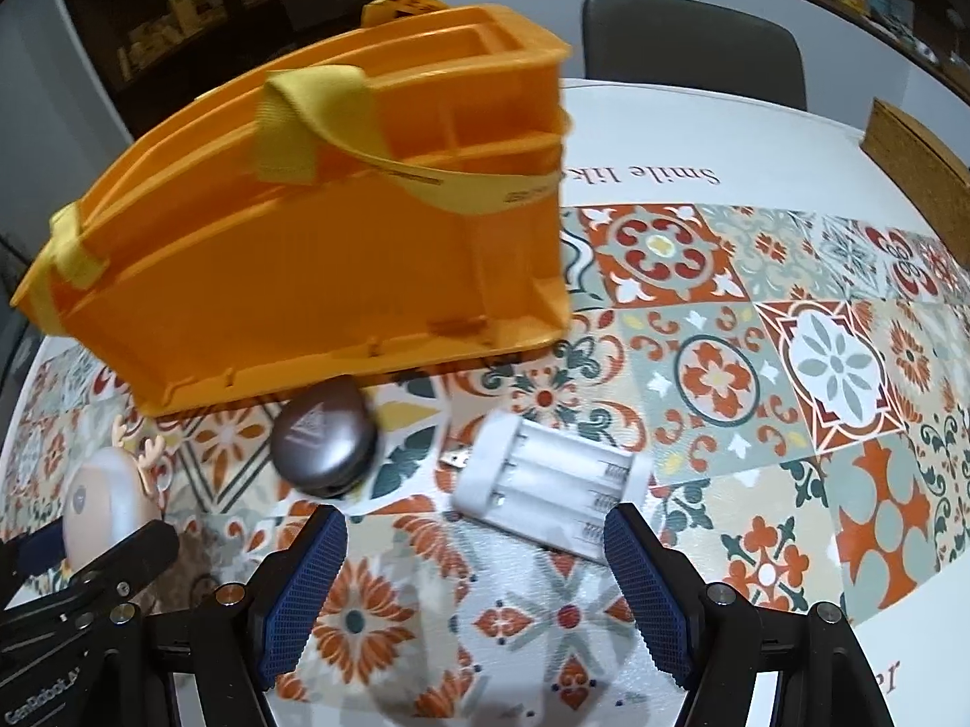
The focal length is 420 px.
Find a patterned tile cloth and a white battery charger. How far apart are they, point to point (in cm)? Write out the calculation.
Patterned tile cloth: pixel (805, 370), depth ≈ 17.9 cm
White battery charger: pixel (550, 485), depth ≈ 16.9 cm
Difference in the image plane ≈ 16.4 cm
Depth difference = 17.9 − 16.9 = 1.0 cm
Straight-line distance = √(difference in the image plane² + depth difference²) = √(16.4² + 1.0²) = 16.4 cm
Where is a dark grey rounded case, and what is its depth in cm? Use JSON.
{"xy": [325, 441], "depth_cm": 17.4}
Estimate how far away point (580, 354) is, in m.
0.205
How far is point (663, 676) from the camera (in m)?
0.129
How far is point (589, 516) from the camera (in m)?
0.160
